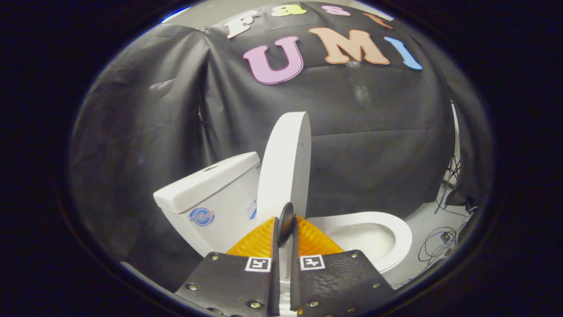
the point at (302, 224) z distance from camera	12 cm
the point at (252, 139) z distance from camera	72 cm
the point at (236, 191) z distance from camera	32 cm
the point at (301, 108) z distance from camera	62 cm
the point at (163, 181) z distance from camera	41 cm
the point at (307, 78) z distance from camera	56 cm
